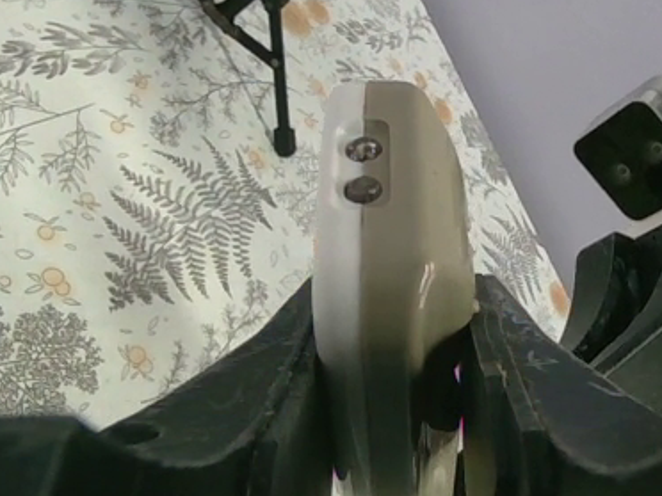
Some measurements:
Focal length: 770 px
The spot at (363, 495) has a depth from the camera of 12 cm.
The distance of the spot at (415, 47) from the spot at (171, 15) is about 32 cm.
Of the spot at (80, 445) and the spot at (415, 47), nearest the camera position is the spot at (80, 445).
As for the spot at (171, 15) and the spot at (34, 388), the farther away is the spot at (171, 15).
